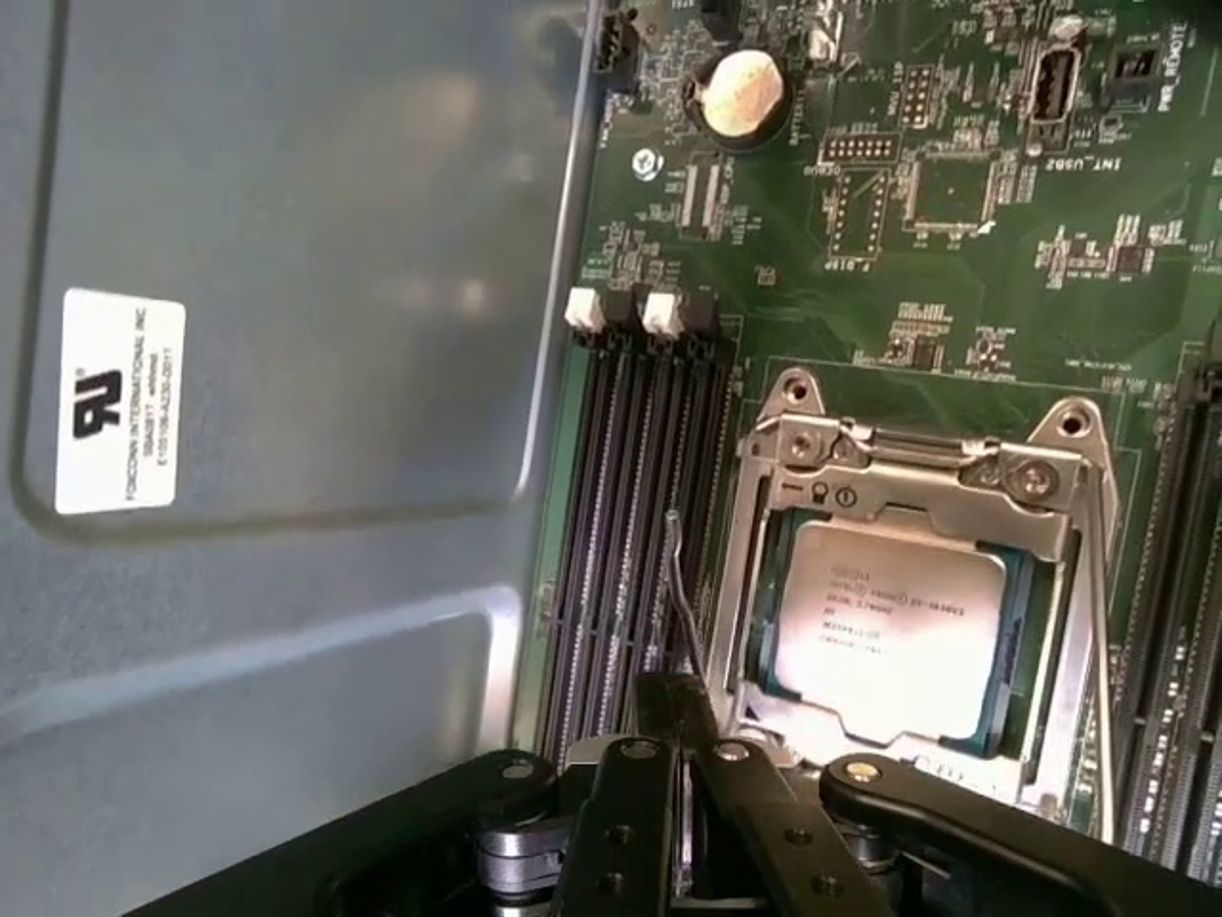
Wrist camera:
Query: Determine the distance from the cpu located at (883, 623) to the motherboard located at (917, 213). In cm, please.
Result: 8.7 centimetres
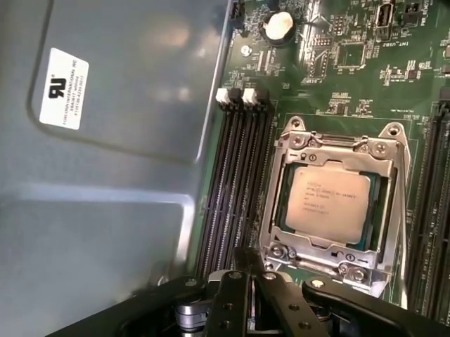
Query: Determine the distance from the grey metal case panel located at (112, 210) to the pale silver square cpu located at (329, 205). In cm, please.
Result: 12.0 centimetres
